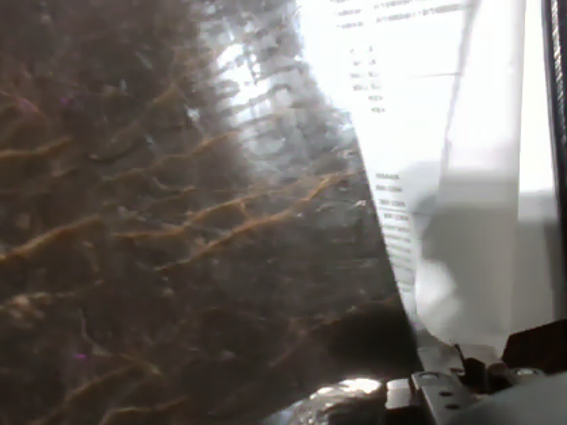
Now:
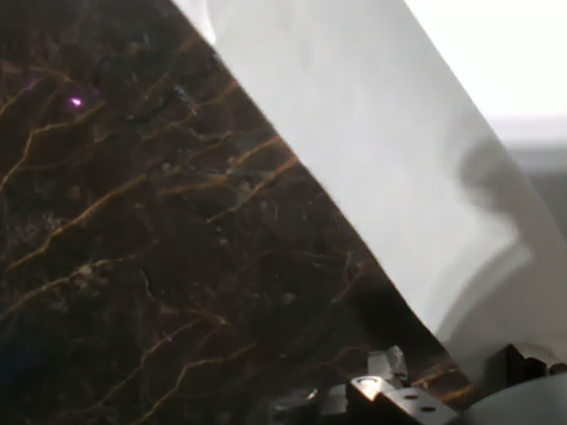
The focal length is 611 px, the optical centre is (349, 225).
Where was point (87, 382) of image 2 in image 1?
[4, 414]
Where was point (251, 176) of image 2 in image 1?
[207, 232]
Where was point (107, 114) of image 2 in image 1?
[71, 150]
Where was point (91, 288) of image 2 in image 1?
[25, 320]
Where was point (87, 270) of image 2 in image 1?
[24, 300]
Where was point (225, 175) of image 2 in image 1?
[181, 227]
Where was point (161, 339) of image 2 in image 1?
[89, 380]
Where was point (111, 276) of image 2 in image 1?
[48, 310]
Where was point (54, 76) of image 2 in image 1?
[22, 104]
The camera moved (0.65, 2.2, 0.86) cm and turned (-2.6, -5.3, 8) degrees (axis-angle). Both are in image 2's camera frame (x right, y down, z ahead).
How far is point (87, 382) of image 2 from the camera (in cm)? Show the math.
Match in image 1: (4, 414)
Lens distortion: small
With the camera's turn undone = (4, 414) rotated by (2.6, 5.3, -8) degrees = (105, 416)
Parallax in y = 416 − 382 = 34 px
Pixels from centre = 416 − 225 = 191 px
Depth = (focal length × move down − pixels from centre × move ahead) / parallax = (611 × 2.2 − 191 × 0.86) / 34 = (1344.2 − 164.26) / 34 = 1179.94 / 34 = 34.7 cm
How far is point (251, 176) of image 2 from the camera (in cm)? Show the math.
Match in image 1: (207, 232)
Lens distortion: small
With the camera's turn undone = (207, 232) rotated by (2.6, 5.3, -8) degrees = (266, 220)
Parallax in y = 220 − 176 = 44 px
Pixels from centre = 220 − 225 = -5 px
Depth = (focal length × move down − pixels from centre × move ahead) / parallax = (611 × 2.2 − (-5) × 0.86) / 44 = (1344.2 − (-4.3)) / 44 = 1348.5 / 44 = 30.6 cm
